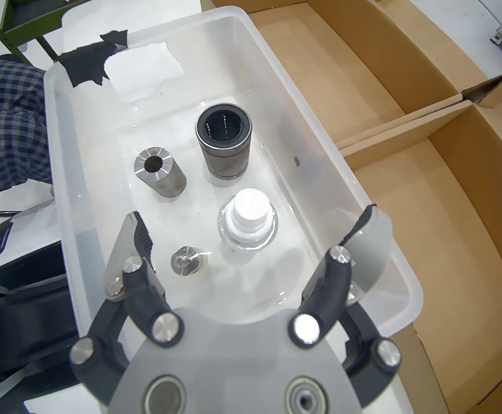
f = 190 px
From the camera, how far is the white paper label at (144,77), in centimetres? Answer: Estimated at 19.9 centimetres.
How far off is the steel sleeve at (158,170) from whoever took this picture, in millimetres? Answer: The depth is 179 millimetres.
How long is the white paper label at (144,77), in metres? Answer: Approximately 0.070 metres.
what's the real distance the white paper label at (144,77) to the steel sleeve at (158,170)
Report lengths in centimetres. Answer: Close to 11.1 centimetres.
